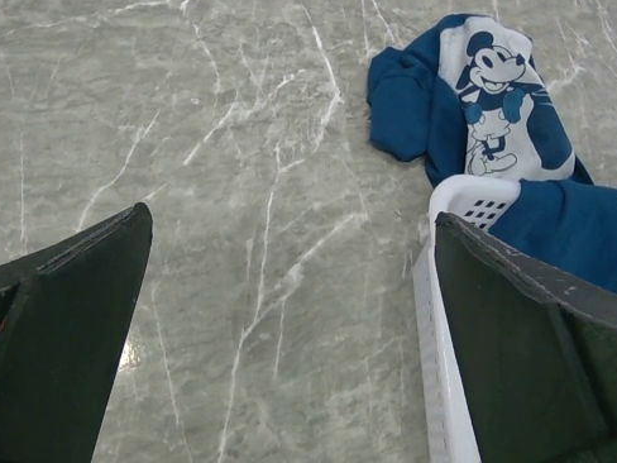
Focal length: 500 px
(1) Of two statements, 'the blue fabric at <599, 234> is left of the centre' and 'the blue fabric at <599, 234> is right of the centre', which is false, the second or the first?
Solution: the first
(2) If this image were projected onto a see-through screen, is the blue fabric at <599, 234> on the right or left for viewers behind the screen?
Solution: left
(3) Because of the cloth at <459, 99>, which side of the frame is the safe lane, left or right?
Solution: left
